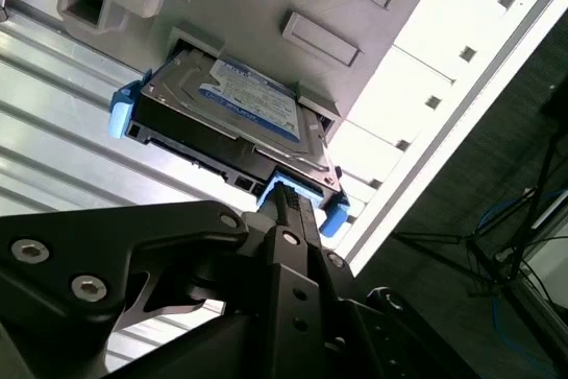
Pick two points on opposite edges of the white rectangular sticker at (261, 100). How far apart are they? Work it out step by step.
True size ≈ 5.7 cm
Edge pixels: (210, 73), (297, 119)
Apparent size = √((297 - 210)² + (119 - 73)²) = 98 px
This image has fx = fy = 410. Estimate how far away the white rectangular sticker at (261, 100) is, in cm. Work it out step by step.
Distance from the camera = focal length × true size / apparent size = 410 × 5.7 / 98 = 23.8 cm
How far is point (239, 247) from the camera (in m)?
0.115
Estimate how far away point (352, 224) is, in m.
0.384
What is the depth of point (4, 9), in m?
0.286
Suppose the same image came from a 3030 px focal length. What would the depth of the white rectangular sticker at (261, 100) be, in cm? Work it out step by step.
Distance from the camera = focal length × true size / apparent size = 3030 × 5.7 / 98 = 176.2 cm
